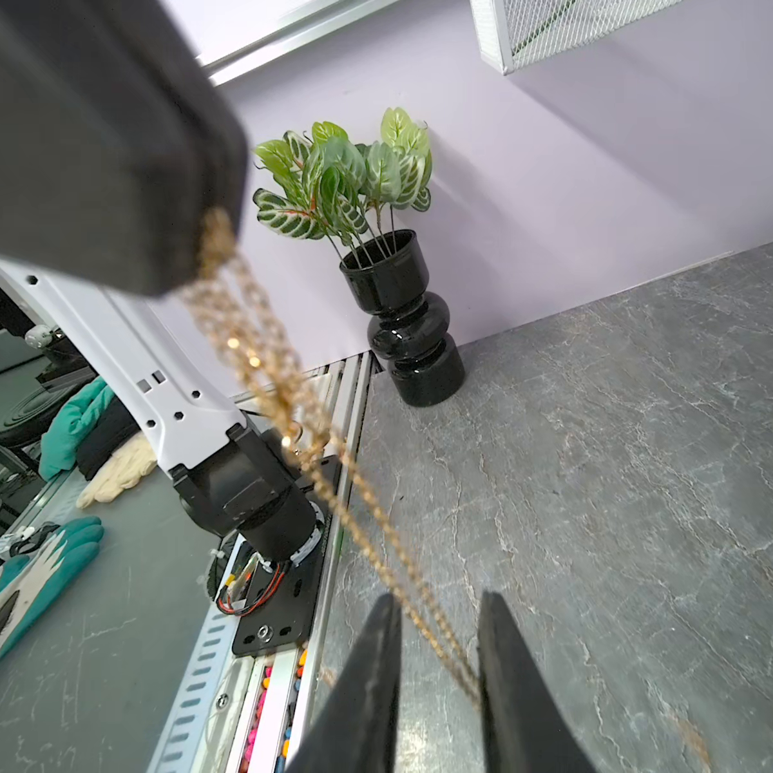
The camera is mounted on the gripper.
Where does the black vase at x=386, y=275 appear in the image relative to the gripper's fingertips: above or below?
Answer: Above.
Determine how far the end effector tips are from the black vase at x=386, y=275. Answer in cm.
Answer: About 38.3 cm.
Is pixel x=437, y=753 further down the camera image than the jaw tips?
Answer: Yes.
